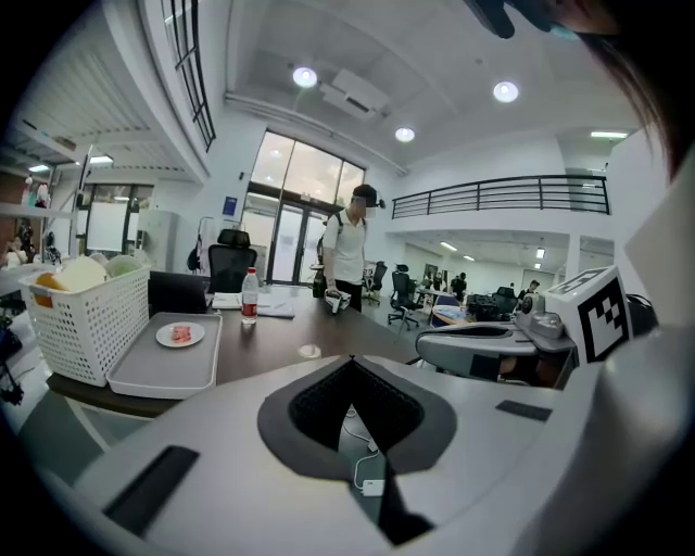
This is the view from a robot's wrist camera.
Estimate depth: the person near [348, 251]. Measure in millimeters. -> Roughly 1336 mm.
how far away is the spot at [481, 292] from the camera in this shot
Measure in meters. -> Approximately 4.052 m.
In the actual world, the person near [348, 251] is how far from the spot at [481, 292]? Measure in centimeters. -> The distance is about 479.2 cm.
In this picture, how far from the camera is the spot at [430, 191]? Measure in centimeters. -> Roughly 427.1 cm.
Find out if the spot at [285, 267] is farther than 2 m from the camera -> yes
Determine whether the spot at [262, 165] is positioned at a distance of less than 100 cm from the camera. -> no
